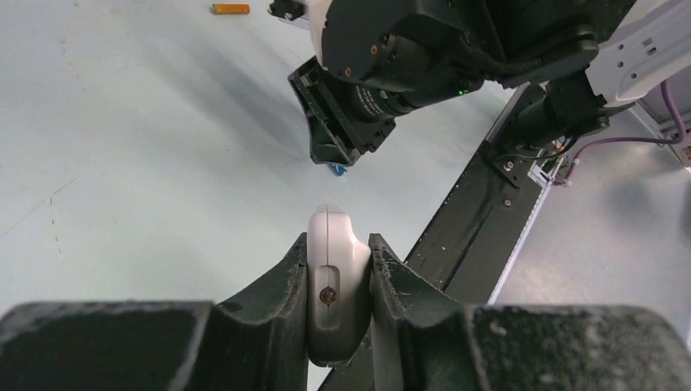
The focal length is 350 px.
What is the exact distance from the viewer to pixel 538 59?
0.657ft

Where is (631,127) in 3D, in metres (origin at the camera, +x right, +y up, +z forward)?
(0.541, 0.131, 0.661)

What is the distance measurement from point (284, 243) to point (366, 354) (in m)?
0.147

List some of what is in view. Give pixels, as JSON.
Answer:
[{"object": "orange battery", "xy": [231, 9]}]

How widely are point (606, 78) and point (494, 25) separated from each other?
0.269 m

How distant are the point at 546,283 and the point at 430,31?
43.1 cm

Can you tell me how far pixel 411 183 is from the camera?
45.4 centimetres

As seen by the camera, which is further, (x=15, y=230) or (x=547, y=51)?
(x=15, y=230)

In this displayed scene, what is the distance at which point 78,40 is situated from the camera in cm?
35.9

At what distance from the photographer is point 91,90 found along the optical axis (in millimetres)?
350

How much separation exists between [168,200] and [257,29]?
24.0 centimetres

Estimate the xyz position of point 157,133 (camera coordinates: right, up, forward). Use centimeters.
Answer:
(-19.7, 6.5, 36.1)

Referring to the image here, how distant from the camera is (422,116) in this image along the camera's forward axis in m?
0.491

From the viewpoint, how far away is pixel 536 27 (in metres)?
0.190

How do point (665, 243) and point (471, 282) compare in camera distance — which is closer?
point (471, 282)

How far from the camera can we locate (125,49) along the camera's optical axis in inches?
14.67

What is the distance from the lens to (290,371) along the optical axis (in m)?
0.076

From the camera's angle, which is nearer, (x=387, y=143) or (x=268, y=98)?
(x=268, y=98)
